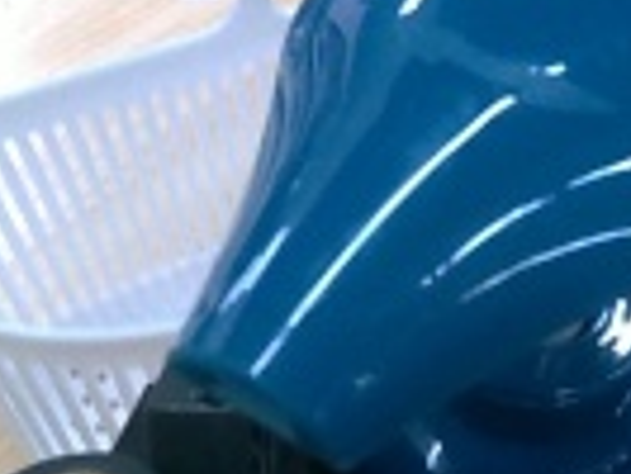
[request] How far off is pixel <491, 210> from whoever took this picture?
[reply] 63 millimeters
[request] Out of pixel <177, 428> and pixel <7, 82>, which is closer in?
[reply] pixel <177, 428>
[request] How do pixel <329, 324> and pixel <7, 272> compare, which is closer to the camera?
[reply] pixel <329, 324>
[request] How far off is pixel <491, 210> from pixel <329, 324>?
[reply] 12 millimeters
